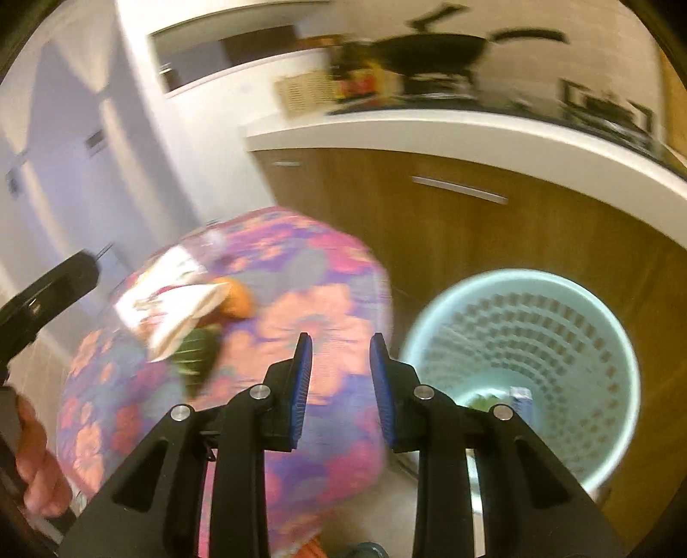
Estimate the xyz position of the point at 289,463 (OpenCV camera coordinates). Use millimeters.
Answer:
(-36, 125, 145)

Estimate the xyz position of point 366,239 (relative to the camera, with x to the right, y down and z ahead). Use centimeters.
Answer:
(5.5, -9.1, 60.6)

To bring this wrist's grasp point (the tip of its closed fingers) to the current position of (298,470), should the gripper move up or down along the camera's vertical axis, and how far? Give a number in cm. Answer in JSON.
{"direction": "down", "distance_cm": 9.4}

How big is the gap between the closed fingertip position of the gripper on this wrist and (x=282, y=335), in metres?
0.110

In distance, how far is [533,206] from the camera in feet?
0.822

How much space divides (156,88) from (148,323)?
0.737 m

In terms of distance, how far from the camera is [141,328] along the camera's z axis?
0.231 m

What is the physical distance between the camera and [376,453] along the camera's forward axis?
0.600ft

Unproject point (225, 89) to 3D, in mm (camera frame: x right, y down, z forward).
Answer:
(-365, -594, 609)

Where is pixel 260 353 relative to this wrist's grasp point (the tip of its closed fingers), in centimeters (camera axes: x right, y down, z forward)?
(-7.2, 2.9, 8.8)

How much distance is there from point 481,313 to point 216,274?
357 mm

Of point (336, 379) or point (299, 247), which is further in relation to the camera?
point (299, 247)

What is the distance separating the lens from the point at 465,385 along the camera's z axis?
0.395 m

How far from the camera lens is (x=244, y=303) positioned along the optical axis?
243 mm

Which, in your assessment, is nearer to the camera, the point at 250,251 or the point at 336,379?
the point at 336,379

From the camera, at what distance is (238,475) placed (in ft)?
0.151

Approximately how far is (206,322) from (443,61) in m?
0.638

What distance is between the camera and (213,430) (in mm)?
65

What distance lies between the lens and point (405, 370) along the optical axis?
0.301 ft

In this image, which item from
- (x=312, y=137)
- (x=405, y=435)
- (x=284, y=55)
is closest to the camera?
(x=405, y=435)

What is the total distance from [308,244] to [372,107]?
32.4cm

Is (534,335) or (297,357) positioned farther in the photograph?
(534,335)

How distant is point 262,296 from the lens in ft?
0.899

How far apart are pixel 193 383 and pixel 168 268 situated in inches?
5.79

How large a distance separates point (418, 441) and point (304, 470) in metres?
0.128

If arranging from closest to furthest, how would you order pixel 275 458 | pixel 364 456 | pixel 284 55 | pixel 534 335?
pixel 275 458, pixel 364 456, pixel 534 335, pixel 284 55

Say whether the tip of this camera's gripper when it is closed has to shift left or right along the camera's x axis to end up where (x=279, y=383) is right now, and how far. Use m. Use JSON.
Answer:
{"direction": "left", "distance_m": 0.022}
